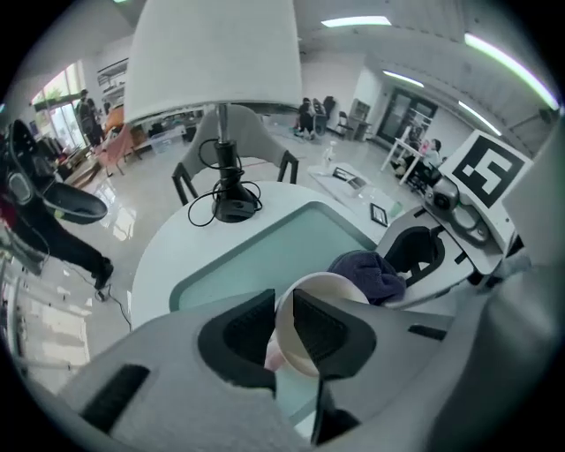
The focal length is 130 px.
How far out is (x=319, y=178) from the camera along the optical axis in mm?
840

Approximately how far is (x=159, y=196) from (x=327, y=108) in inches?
191.05

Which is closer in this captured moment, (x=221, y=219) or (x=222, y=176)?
(x=222, y=176)

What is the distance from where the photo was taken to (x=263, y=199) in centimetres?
29.6

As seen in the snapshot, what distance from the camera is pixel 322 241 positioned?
24.9cm

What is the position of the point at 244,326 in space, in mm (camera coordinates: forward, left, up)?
(69, 23, -62)

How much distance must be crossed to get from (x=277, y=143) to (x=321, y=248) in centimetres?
56.5

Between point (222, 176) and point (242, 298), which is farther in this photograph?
point (222, 176)

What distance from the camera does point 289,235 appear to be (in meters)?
0.248

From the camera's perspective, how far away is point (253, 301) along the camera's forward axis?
8.6cm

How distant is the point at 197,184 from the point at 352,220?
5.141 ft

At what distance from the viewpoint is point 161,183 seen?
1.276 m

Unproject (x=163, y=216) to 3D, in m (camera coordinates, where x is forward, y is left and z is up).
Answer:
(1.025, 1.124, 0.088)

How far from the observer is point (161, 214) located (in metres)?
1.038

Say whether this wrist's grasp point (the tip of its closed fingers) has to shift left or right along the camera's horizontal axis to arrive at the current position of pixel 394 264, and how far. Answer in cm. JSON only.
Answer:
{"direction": "right", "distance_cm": 12.2}

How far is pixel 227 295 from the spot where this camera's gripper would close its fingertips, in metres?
0.114

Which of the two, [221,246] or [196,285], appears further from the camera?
[221,246]

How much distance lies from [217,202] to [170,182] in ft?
5.615

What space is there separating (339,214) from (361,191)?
0.650 m

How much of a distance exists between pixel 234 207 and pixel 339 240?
20.9 centimetres

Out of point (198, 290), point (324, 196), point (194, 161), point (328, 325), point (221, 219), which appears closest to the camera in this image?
point (328, 325)

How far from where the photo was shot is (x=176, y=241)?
0.200 m

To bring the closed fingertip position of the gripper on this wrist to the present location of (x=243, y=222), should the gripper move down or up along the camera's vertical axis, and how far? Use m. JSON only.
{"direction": "up", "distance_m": 0.059}

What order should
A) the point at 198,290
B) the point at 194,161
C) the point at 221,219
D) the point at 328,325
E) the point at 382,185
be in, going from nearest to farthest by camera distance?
the point at 328,325 → the point at 198,290 → the point at 221,219 → the point at 194,161 → the point at 382,185

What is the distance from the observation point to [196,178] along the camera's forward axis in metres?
1.368

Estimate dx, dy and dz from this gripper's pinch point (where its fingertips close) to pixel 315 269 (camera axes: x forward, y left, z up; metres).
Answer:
(0.103, -0.048, -0.019)

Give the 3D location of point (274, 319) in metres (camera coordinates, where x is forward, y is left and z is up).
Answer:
(0.100, 0.007, -0.079)
